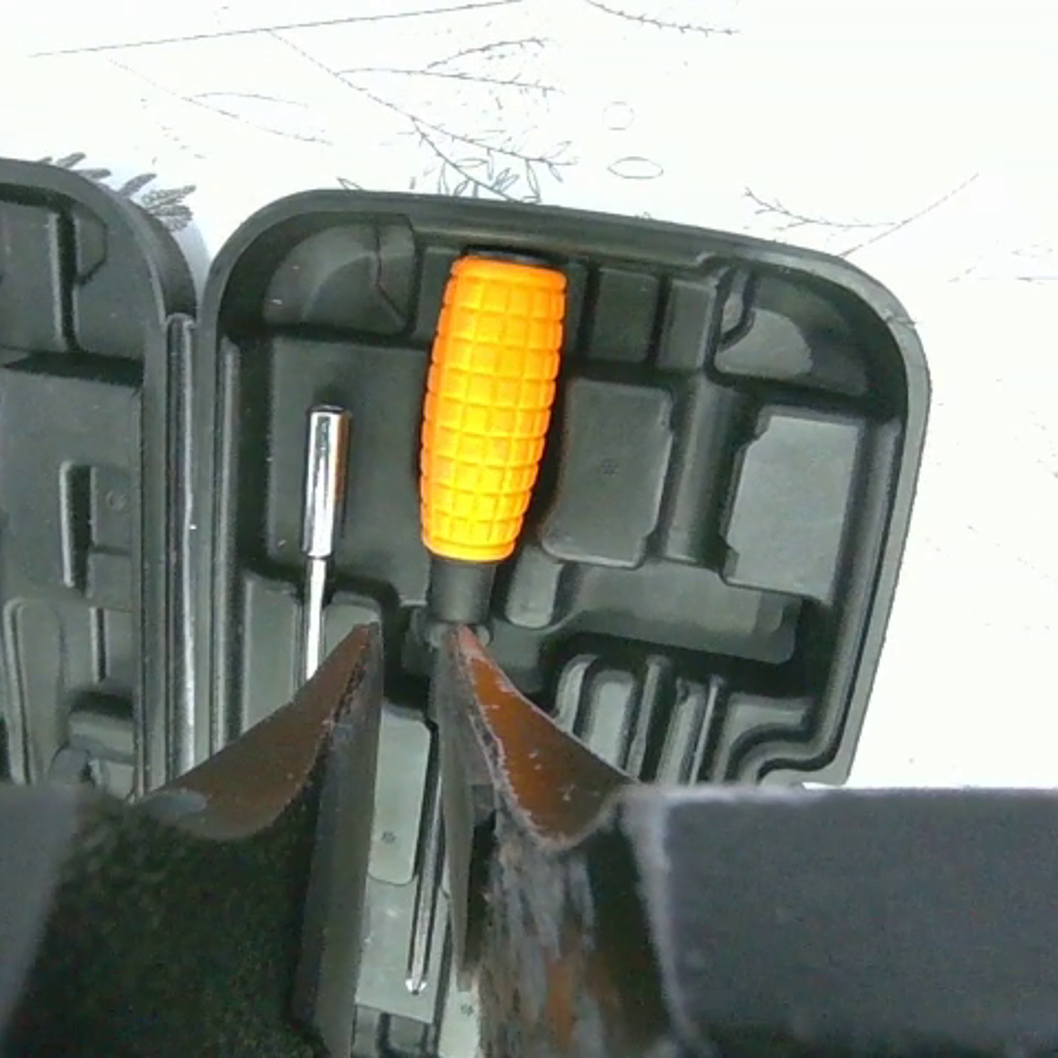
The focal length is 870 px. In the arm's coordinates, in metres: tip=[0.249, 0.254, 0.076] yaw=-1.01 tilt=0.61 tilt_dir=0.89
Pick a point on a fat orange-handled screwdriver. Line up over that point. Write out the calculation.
Fat orange-handled screwdriver: pixel (490, 386)
Going straight down, the gripper lands at: (456, 564)
Error right in the picture ~ 0.008 m
Error up in the picture ~ 0.040 m
Picture right, in the arm's axes = (cos(yaw), sin(yaw)) = (cos(-1.01), sin(-1.01)) = (0.532, -0.847)
Picture up, in the arm's axes = (-sin(yaw), cos(yaw)) = (0.847, 0.532)
Move = error right * picture right + error up * picture up = 0.008 * (0.532, -0.847) + 0.040 * (0.847, 0.532) = (0.038, 0.015) m
New position = tip + move = (0.249, 0.254) + (0.038, 0.015) = (0.287, 0.269) m
Distance to move = sqrt(0.038**2 + 0.015**2) = 0.041 m
Lined up already (within 0.02 m)? 0.041 >= 0.02, so no
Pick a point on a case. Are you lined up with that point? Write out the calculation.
Case: pixel (1, 486)
Going straight down, the gripper lands at: (456, 564)
Error right in the picture ~ -0.113 m
Error up in the picture ~ 0.013 m
Picture right, in the arm's axes = (cos(yaw), sin(yaw)) = (cos(-1.01), sin(-1.01)) = (0.532, -0.847)
Picture up, in the arm's axes = (-sin(yaw), cos(yaw)) = (0.847, 0.532)
Move = error right * picture right + error up * picture up = -0.113 * (0.532, -0.847) + 0.013 * (0.847, 0.532) = (-0.049, 0.103) m
New position = tip + move = (0.249, 0.254) + (-0.049, 0.103) = (0.200, 0.357) m
Distance to move = sqrt((-0.049)**2 + 0.103**2) = 0.114 m
Lined up (within 0.02 m)? 0.114 >= 0.02, so no
